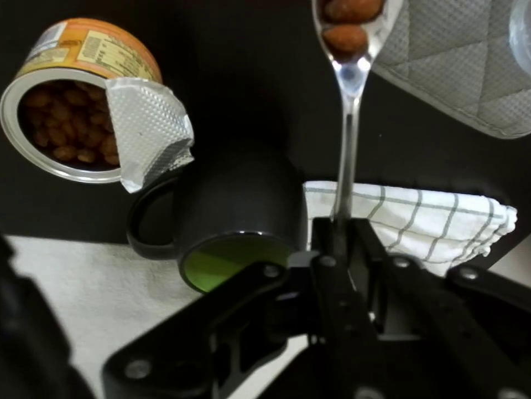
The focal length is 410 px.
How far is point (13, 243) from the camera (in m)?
0.409
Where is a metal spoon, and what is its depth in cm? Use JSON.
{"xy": [352, 68], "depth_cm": 15.1}
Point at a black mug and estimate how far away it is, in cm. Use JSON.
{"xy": [239, 205], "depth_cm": 26.4}
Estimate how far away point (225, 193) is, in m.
0.270
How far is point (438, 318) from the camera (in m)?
0.094
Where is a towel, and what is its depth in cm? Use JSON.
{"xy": [438, 226], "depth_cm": 40.7}
